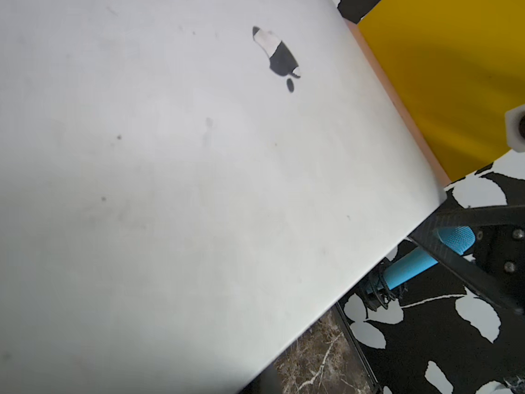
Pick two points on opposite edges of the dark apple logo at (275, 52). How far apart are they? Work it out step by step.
Physical size ≈ 3.1 cm
Edges: (257, 26), (292, 77)
Size in the image = √((292 − 257)² + (77 − 26)²) = 62 px
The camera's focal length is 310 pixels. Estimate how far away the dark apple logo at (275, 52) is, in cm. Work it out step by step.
Distance from the camera = focal length × physical size ÷ size in the image = 310 × 3.1 ÷ 62 = 15.5 cm
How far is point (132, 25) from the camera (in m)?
0.101
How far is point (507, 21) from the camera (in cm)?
28.0
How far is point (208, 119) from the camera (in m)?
0.103
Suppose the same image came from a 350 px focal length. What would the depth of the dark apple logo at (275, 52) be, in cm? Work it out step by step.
Distance from the camera = focal length × physical size ÷ size in the image = 350 × 3.1 ÷ 62 = 17.5 cm
